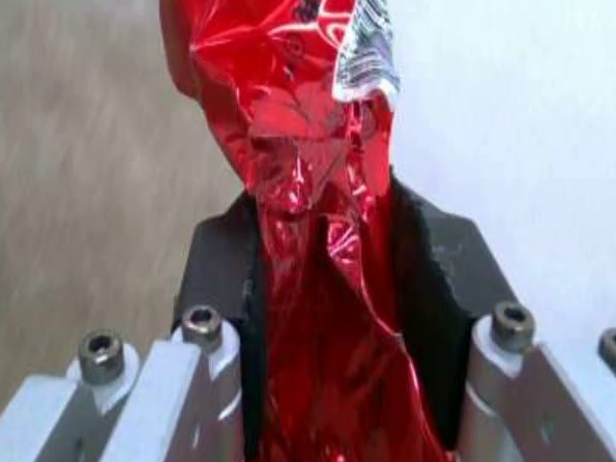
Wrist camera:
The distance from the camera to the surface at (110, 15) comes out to 653 mm.
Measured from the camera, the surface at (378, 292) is 114 mm away.
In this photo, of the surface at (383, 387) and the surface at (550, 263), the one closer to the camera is the surface at (383, 387).
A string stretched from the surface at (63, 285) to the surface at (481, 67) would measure 402 mm.
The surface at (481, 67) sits 477 mm from the camera.
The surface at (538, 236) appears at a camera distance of 445 mm.
